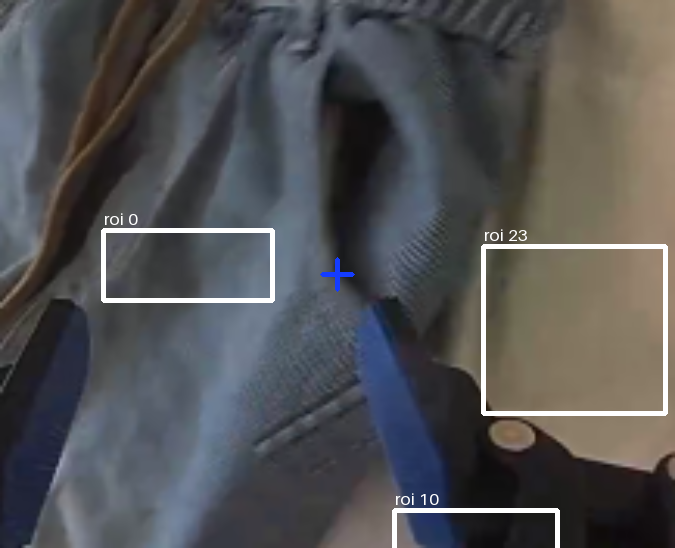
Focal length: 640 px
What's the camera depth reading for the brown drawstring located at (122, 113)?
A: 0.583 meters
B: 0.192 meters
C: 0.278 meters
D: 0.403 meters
C: 0.278 meters
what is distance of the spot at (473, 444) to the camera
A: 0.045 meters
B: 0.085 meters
B: 0.085 meters
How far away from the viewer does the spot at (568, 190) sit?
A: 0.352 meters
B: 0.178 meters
B: 0.178 meters
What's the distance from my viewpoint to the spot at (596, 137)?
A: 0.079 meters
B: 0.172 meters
B: 0.172 meters
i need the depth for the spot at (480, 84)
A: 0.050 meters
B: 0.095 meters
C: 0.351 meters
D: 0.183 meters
D: 0.183 meters
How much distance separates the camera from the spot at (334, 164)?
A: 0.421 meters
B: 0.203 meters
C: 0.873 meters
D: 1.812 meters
B: 0.203 meters
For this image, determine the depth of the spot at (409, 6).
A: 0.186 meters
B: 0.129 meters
A: 0.186 meters
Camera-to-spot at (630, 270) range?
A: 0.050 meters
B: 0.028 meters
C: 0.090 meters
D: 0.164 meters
D: 0.164 meters
